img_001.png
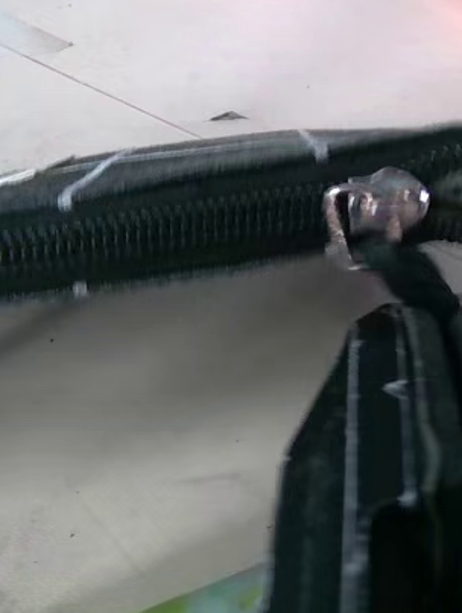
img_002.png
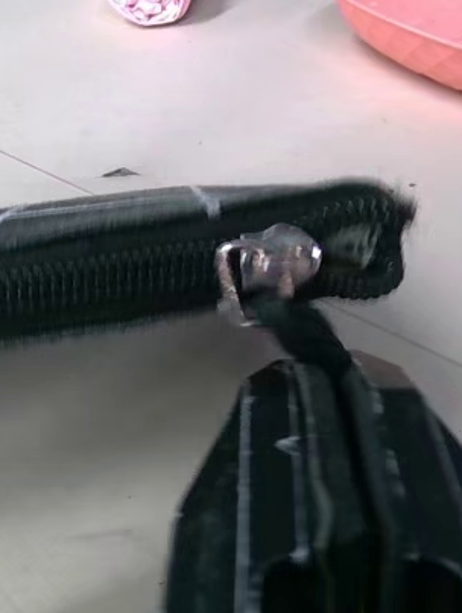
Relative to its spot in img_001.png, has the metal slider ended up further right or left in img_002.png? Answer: Left.
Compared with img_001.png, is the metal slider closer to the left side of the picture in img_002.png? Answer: Yes.
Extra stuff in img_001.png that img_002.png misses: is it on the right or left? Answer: Left.
